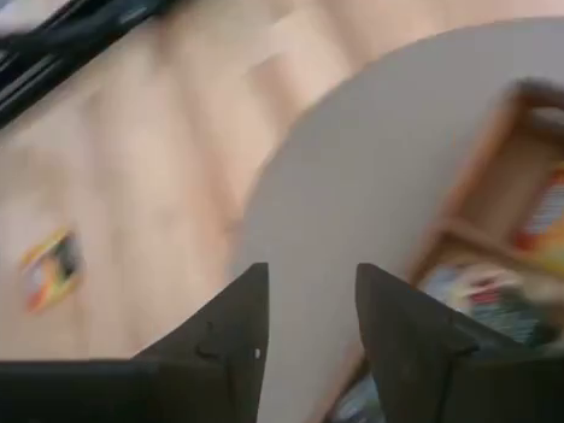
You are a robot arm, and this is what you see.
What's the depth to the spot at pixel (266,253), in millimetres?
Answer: I'd say 310 mm.
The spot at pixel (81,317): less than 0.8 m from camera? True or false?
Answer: true
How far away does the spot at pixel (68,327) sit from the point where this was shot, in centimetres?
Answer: Its depth is about 38.2 cm.
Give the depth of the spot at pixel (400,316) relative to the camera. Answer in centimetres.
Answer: Roughly 7.7 cm.
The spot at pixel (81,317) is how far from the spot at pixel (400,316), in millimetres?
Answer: Roughly 381 mm in a straight line.
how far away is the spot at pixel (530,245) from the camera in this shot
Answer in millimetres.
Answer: I'd estimate 215 mm.
